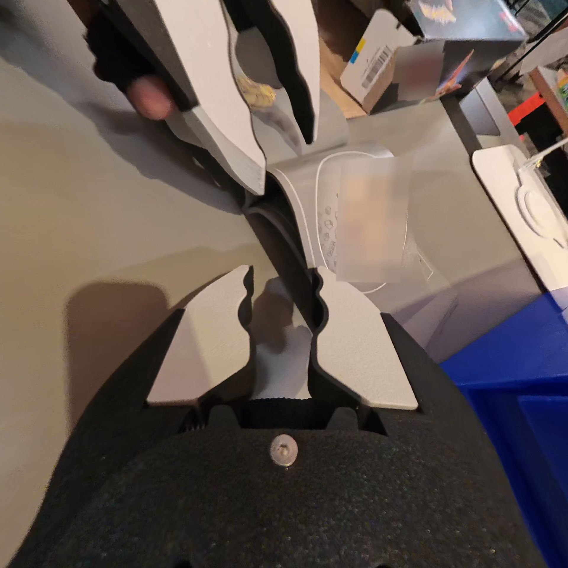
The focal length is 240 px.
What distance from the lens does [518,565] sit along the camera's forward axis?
0.128ft

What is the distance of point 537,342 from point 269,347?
186mm

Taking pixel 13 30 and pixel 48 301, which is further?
pixel 13 30

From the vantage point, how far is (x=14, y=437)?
0.11 m

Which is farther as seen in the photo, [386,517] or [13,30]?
[13,30]

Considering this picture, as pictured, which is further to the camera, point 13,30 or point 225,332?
point 13,30

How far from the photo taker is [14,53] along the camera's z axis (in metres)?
0.15

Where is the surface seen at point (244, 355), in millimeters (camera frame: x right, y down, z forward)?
(-12, 22, 75)

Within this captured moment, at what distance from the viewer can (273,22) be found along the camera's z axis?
0.379ft

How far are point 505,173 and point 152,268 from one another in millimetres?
480

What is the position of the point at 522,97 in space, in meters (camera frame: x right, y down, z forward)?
(2.837, -2.212, 2.830)

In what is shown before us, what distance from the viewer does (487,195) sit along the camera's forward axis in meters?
0.32

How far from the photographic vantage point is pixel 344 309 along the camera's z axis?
9.5 centimetres

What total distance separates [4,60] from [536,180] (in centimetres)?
61.5

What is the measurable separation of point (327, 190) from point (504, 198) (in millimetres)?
335

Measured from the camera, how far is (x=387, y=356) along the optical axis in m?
0.08

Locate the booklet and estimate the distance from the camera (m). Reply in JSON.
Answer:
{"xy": [304, 190], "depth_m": 0.141}

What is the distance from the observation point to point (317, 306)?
0.341 ft
